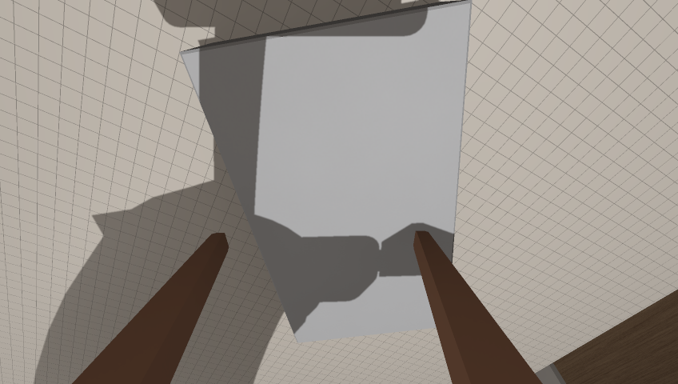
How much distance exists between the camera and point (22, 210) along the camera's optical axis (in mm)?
153

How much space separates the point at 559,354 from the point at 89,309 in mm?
358

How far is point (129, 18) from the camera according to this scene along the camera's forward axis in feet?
0.357

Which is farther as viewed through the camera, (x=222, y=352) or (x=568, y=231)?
(x=222, y=352)

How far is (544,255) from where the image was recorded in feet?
0.589

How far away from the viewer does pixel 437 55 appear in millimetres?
90

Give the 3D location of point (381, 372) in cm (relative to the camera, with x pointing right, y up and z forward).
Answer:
(3.7, -15.5, 25.0)

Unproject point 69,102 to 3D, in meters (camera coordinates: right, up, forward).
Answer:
(-0.116, 0.038, 0.125)

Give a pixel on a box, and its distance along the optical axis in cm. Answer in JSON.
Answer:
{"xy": [344, 158], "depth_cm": 10.8}

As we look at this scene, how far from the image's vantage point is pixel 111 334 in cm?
21.3

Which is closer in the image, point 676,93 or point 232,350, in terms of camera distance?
point 676,93

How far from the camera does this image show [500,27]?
0.113 meters

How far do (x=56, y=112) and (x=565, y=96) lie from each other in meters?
0.223

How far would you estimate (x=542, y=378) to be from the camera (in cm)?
107.6

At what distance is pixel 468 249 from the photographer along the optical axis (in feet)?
0.575

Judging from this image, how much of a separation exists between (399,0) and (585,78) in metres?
0.088

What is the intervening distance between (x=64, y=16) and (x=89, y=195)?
0.273ft
